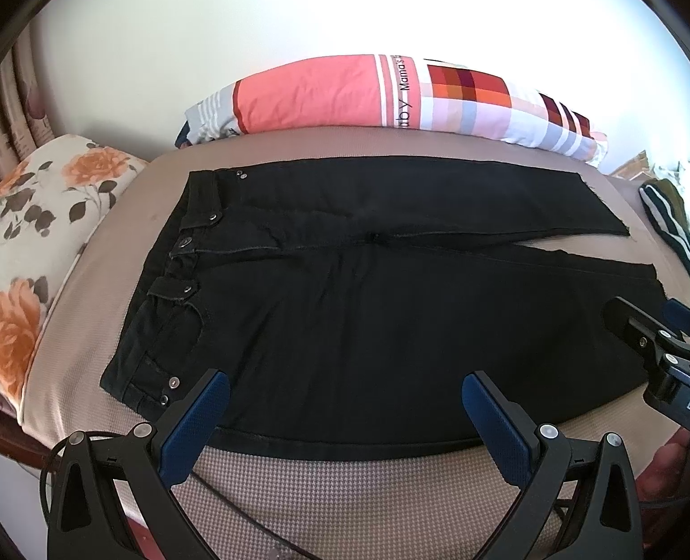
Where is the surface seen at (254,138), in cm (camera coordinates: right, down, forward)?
(-18.7, -29.5, 49.7)

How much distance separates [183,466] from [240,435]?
0.130 metres

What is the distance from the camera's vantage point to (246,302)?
9.74 inches

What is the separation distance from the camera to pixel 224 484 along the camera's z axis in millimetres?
147

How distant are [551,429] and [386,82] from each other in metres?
0.552

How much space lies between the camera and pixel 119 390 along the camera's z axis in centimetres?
18.4

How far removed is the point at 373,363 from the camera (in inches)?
8.29

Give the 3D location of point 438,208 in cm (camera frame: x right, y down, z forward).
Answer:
(11.9, -9.2, 32.8)

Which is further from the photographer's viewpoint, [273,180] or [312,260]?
[273,180]

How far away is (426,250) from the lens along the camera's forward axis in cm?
28.2

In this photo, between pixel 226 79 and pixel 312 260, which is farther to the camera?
pixel 226 79

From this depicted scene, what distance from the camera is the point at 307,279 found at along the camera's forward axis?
26.1 cm

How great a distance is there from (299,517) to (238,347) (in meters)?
0.147

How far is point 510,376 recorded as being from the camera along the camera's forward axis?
193mm

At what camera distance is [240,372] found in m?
0.205

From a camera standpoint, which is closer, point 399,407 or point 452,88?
point 399,407

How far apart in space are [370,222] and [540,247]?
0.727 ft

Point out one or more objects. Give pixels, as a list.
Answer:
- floral cushion (34,220)
